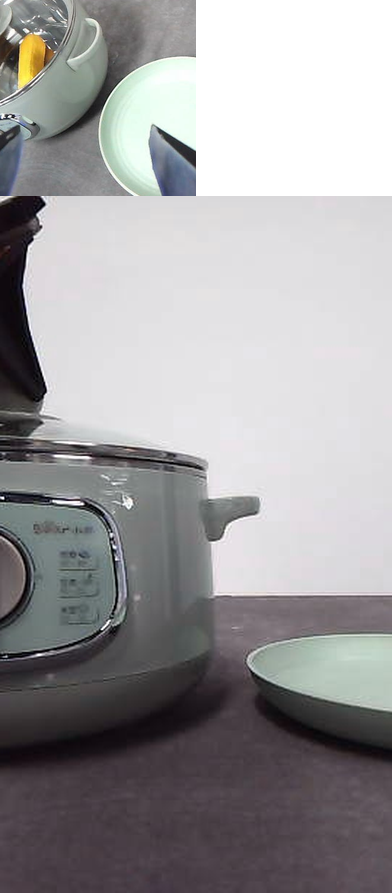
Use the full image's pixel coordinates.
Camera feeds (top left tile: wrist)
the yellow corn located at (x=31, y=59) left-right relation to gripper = left
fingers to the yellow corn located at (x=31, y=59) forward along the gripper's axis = 11.9in
